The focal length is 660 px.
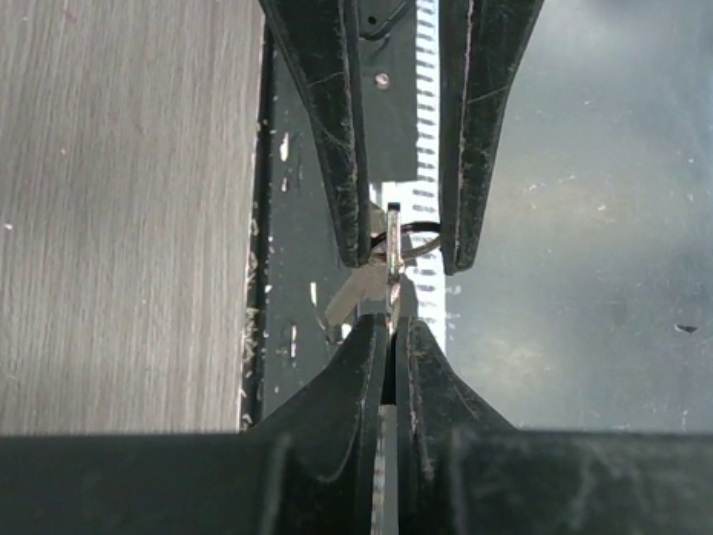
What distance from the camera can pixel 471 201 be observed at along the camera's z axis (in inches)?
4.98

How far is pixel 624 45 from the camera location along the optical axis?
58.1 centimetres

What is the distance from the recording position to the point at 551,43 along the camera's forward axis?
1.780 feet

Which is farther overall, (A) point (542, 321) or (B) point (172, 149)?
(A) point (542, 321)

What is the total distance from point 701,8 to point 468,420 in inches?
28.02

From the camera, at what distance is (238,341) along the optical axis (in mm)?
397

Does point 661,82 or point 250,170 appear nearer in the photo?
point 250,170

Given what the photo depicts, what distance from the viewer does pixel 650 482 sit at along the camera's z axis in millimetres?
32

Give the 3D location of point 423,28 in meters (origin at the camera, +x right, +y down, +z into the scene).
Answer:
(0.050, -0.177, 0.481)

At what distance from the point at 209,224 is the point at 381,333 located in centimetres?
29.1

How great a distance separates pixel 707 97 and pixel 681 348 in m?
0.26

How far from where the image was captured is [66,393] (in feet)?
1.17

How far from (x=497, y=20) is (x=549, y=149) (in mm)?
445

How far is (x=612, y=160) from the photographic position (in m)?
0.55

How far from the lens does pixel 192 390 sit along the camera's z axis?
38.2 centimetres

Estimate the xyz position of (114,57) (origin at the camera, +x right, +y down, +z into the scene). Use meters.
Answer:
(-0.140, -0.122, 0.388)

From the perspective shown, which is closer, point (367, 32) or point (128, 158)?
point (128, 158)

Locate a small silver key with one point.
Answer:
[362, 292]
